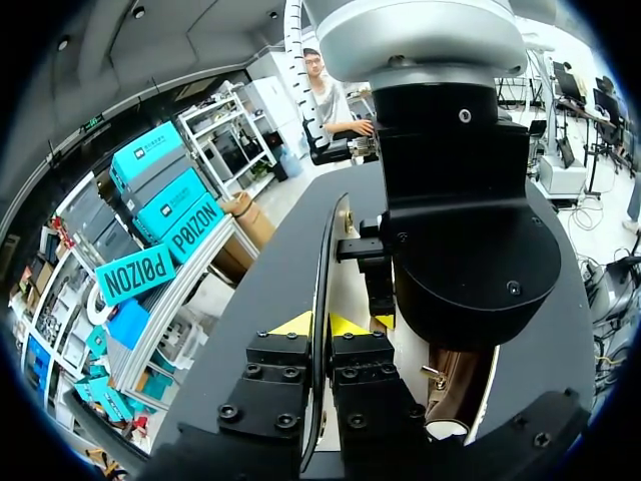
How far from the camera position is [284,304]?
370mm

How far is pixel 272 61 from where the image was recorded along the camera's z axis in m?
3.64

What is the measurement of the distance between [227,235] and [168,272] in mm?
348

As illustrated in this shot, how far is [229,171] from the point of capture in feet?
9.20

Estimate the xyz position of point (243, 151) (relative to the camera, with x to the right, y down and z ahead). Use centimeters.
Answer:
(-124.7, -141.0, 310.4)

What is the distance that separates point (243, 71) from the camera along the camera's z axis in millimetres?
3906

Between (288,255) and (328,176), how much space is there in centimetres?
37.7

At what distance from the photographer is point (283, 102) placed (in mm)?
3977

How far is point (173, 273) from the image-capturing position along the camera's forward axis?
703 mm

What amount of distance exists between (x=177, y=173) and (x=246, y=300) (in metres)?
0.74

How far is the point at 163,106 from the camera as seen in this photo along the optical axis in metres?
2.59

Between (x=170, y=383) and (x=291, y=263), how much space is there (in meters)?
1.58

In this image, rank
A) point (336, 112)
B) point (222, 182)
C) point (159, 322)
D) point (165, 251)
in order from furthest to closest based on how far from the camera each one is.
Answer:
point (222, 182)
point (336, 112)
point (165, 251)
point (159, 322)

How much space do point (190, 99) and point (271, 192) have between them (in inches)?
115.44

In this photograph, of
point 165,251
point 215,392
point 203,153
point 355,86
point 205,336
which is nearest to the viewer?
point 215,392

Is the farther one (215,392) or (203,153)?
(203,153)

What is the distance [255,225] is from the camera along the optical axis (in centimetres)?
106.5

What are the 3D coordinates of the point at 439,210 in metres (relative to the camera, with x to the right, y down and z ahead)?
(0.044, -0.010, 0.069)

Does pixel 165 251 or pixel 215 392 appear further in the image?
pixel 165 251

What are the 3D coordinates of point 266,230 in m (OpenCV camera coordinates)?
(-0.287, -0.039, 1.118)

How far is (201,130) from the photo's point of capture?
96.65 inches

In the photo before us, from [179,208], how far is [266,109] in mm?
3650

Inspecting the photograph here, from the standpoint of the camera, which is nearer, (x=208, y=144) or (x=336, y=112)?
(x=336, y=112)
